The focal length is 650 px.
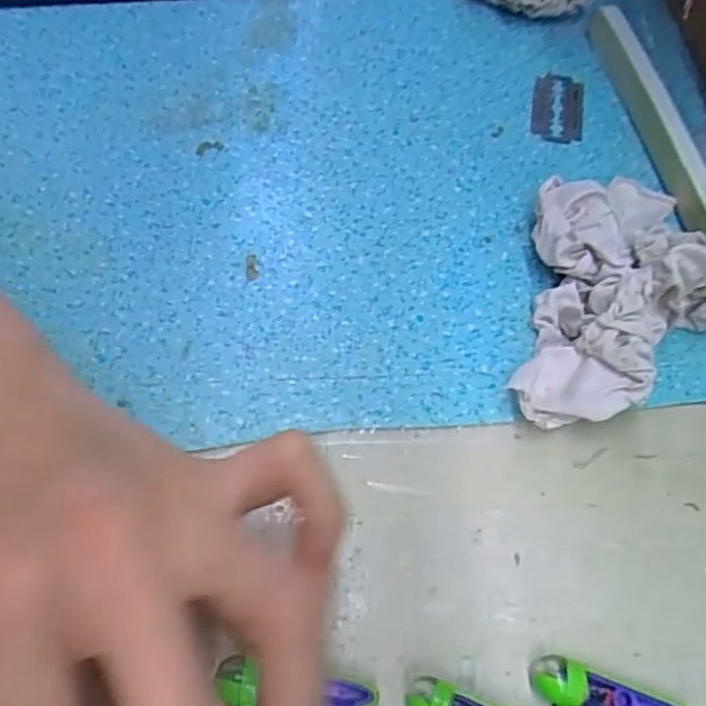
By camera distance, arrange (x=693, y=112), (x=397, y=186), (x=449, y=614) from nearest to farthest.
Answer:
(x=449, y=614) < (x=397, y=186) < (x=693, y=112)

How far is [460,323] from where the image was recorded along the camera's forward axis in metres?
0.243

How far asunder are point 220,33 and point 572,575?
0.908 ft

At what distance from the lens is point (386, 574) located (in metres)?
0.203

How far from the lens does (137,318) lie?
9.25 inches

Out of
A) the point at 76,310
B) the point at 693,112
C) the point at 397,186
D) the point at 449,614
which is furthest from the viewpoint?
the point at 693,112

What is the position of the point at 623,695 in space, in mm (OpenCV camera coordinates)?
(74, 95, 186)

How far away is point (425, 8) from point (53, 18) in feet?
0.597

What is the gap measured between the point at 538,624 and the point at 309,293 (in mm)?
134

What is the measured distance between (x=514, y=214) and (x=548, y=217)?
2.8 cm

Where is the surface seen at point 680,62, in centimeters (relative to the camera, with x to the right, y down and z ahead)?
(15.3, -13.6, 31.4)

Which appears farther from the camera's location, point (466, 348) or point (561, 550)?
point (466, 348)

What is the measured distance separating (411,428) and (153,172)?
0.151 meters

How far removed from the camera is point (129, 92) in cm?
28.6

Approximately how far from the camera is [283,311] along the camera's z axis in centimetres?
24.2

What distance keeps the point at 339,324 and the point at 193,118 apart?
0.395 ft

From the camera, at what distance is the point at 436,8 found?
0.321m

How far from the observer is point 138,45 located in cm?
29.9

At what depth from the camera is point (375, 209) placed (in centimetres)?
26.4

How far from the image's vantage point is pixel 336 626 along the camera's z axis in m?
0.194

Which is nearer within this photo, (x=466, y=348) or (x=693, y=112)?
(x=466, y=348)

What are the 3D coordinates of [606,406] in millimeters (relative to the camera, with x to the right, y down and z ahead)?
(81, 17, 215)
